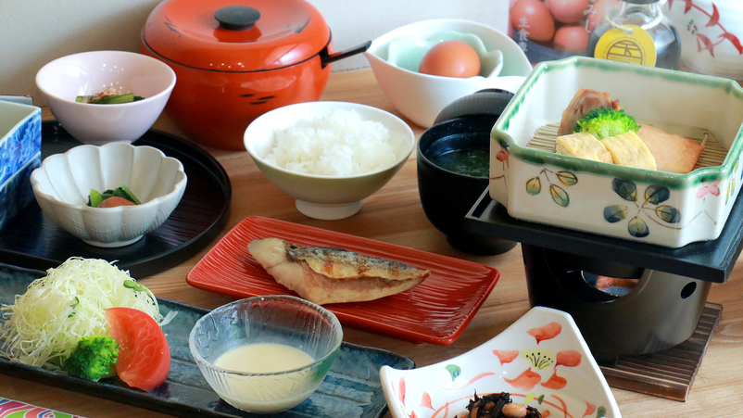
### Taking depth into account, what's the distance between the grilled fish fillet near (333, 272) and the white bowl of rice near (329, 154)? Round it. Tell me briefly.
Around 5 in, point to point.

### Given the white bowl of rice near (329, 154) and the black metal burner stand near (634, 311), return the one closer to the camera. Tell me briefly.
It's the black metal burner stand.

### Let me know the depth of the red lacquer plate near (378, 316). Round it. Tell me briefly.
It's roughly 27 in from the lens.

